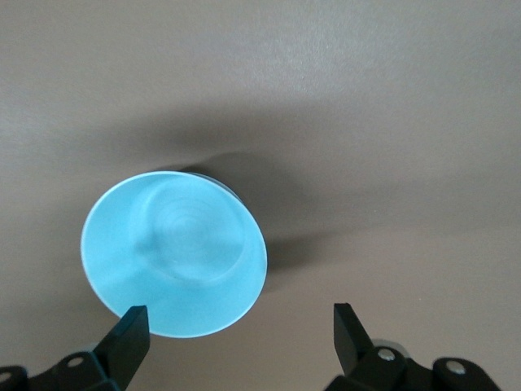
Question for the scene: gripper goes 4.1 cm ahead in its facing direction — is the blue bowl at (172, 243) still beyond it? yep
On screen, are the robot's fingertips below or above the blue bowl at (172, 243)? below
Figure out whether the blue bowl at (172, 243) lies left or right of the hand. left
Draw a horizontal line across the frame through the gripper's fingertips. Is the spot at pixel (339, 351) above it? nope
